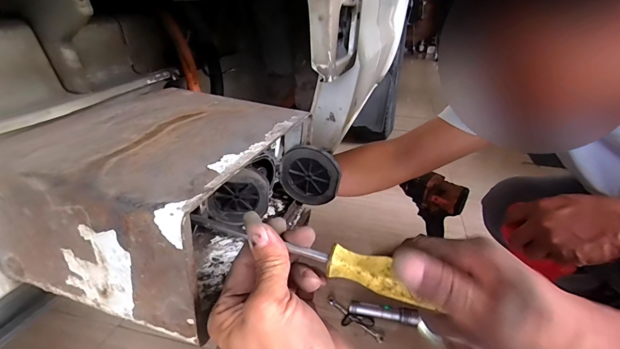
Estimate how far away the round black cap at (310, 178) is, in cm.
42.4
